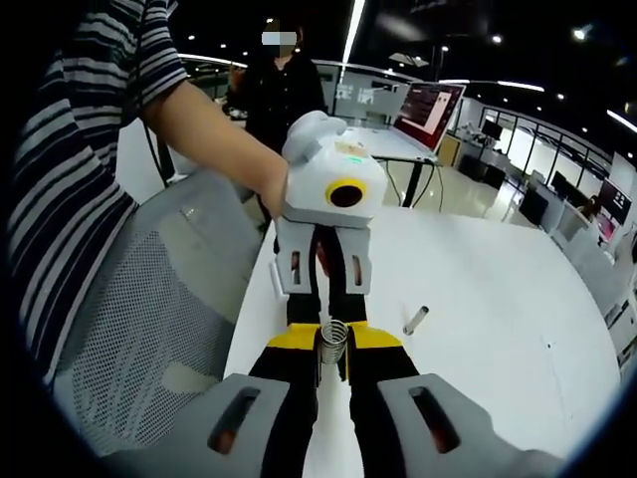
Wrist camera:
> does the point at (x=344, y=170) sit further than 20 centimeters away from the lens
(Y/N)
N
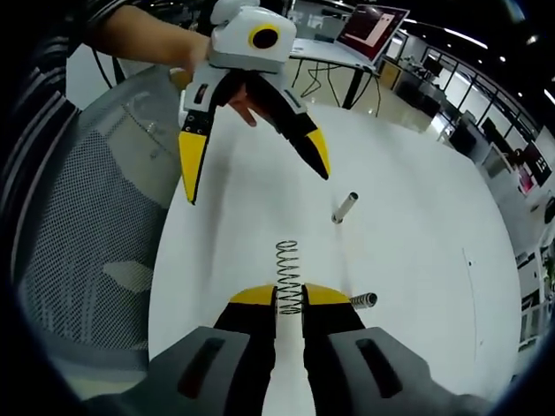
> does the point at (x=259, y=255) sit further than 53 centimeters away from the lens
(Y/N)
N
